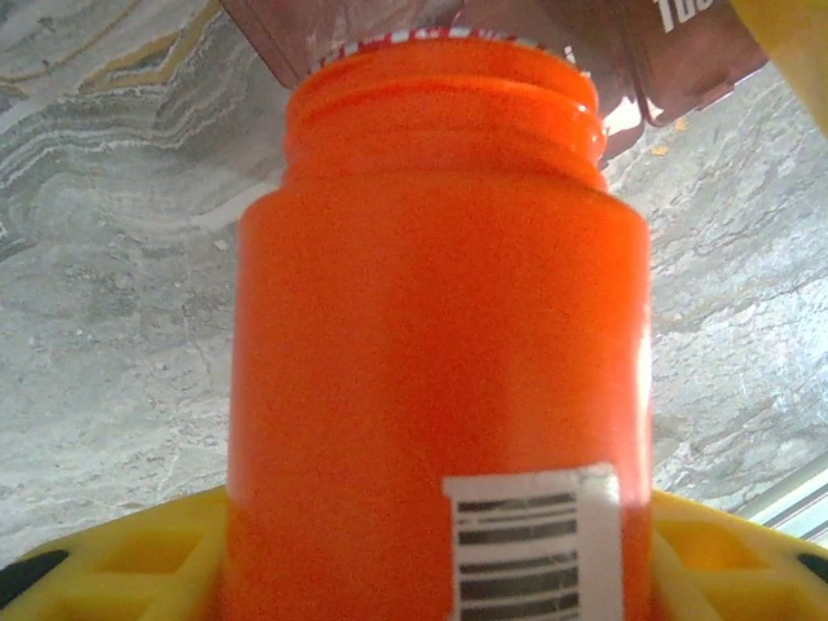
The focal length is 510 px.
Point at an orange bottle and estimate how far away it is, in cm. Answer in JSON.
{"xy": [440, 337], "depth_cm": 5.7}
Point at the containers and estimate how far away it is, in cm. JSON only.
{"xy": [699, 65], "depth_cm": 9.2}
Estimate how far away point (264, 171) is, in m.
0.11
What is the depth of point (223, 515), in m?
0.08
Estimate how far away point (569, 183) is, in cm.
6.3
